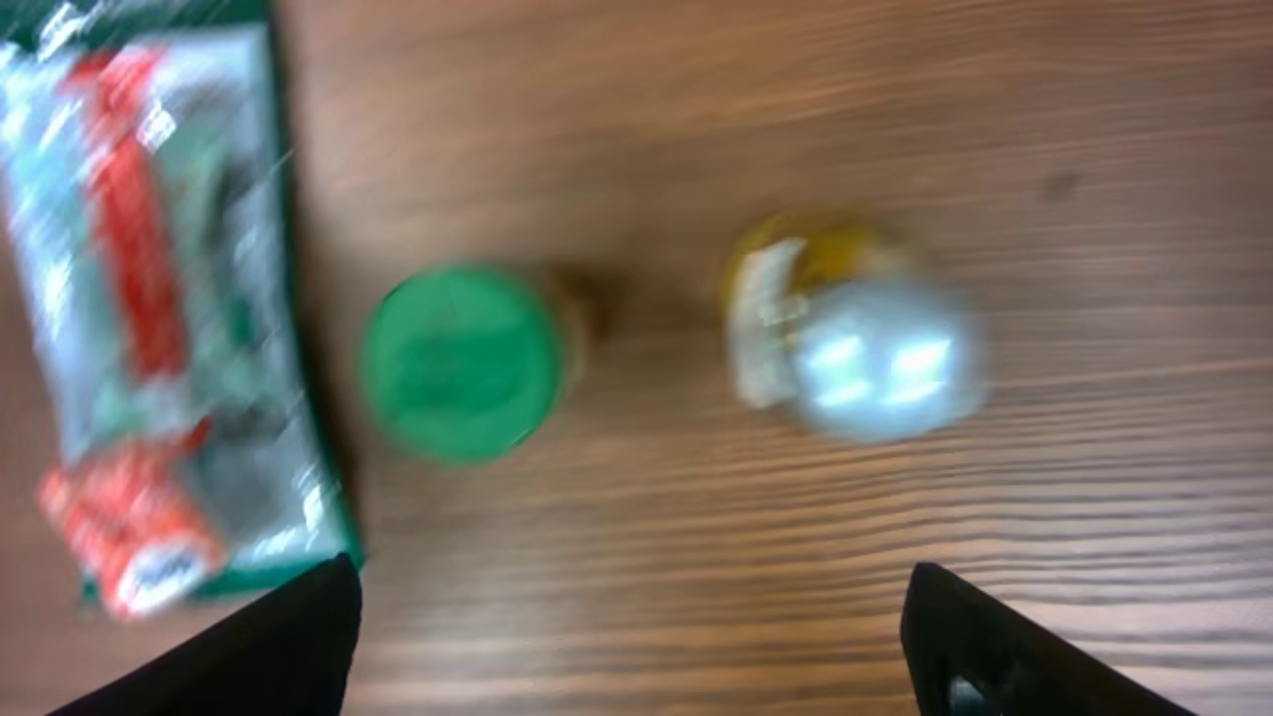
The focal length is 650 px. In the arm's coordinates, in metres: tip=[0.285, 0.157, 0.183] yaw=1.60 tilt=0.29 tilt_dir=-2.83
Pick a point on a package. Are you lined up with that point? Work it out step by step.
Package: pixel (144, 122)
Where the gripper would land: (670, 369)
Offset right in the image ~ -0.207 m
Offset up in the image ~ 0.102 m
Image right, in the arm's axes = (cos(yaw), sin(yaw)) = (cos(1.60), sin(1.60)) = (-0.029, 1.000)
Image up, in the arm's axes = (-sin(yaw), cos(yaw)) = (-1.000, -0.029)
Move = offset right * image right + offset up * image up = -0.207 * (-0.029, 1.000) + 0.102 * (-1.000, -0.029) = (-0.096, -0.210) m
Target = tip + move = (0.285, 0.157) + (-0.096, -0.210) = (0.189, -0.053) m
Length of the move = sqrt((-0.096)**2 + (-0.210)**2) = 0.231 m
Lined up (within 0.02 m)? 0.231 >= 0.02, so no
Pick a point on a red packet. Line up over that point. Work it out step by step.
Red packet: pixel (140, 536)
Where the gripper would land: (670, 369)
Offset right in the image ~ -0.234 m
Offset up in the image ~ -0.073 m
Image right, in the arm's axes = (cos(yaw), sin(yaw)) = (cos(1.60), sin(1.60)) = (-0.029, 1.000)
Image up, in the arm's axes = (-sin(yaw), cos(yaw)) = (-1.000, -0.029)
Move = offset right * image right + offset up * image up = -0.234 * (-0.029, 1.000) + (-0.073) * (-1.000, -0.029) = (0.080, -0.232) m
Target = tip + move = (0.285, 0.157) + (0.080, -0.232) = (0.365, -0.075) m
Length of the move = sqrt(0.080**2 + (-0.232)**2) = 0.245 m
Lined up before the move (within 0.02 m)? 0.245 >= 0.02, so no
